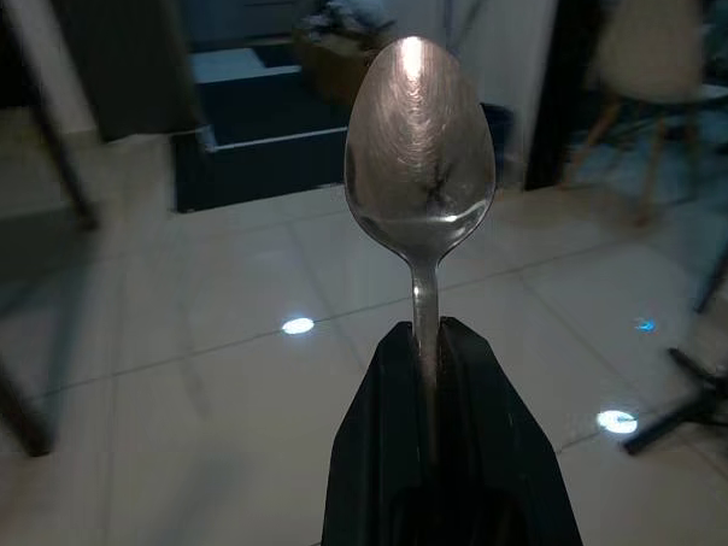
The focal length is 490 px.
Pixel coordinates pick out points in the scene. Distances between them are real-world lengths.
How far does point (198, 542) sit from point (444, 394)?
37.01 inches

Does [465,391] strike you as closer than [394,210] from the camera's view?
Yes

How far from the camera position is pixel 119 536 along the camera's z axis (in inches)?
34.05

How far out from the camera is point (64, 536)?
87.1 cm

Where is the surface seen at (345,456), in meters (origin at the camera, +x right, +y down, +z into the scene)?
(-0.003, 0.028, 0.075)

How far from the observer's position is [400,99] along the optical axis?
11.8cm

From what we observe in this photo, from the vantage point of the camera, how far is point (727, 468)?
91.4 cm

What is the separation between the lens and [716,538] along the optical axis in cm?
83.4

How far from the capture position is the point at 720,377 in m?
0.973

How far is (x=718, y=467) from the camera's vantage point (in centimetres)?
91.6

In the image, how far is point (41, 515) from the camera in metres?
0.900

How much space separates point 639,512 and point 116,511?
94.0 cm

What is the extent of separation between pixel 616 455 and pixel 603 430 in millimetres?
54

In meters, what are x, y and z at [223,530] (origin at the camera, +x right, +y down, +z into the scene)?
(-0.246, 0.452, 0.863)

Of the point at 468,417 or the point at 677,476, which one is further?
the point at 677,476

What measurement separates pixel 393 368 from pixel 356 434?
1.4 centimetres

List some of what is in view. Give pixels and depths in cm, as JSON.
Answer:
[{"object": "metal spoon", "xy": [420, 147], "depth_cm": 11.5}]

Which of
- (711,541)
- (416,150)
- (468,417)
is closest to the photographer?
(468,417)
